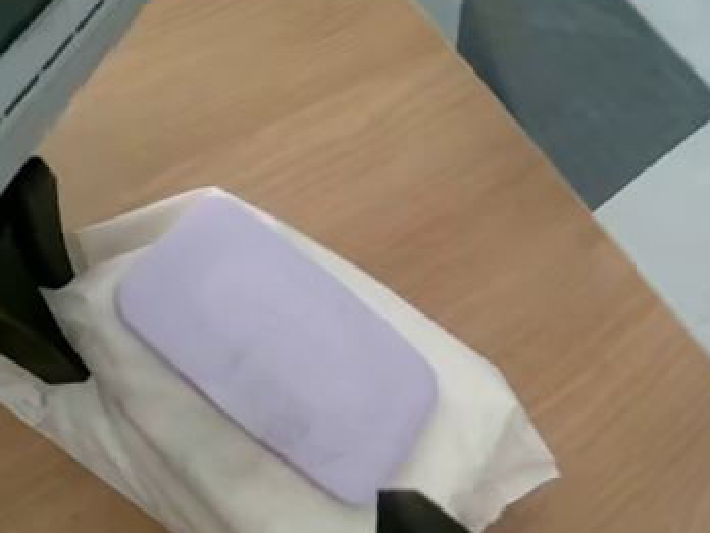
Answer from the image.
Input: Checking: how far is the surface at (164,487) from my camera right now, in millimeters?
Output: 272 mm
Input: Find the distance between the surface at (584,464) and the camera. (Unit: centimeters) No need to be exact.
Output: 38 cm
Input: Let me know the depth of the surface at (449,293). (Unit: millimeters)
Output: 398 mm
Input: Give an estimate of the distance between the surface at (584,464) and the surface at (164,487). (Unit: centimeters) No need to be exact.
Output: 20 cm
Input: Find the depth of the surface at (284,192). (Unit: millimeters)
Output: 391 mm
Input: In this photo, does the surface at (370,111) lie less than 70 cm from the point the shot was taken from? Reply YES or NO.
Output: YES
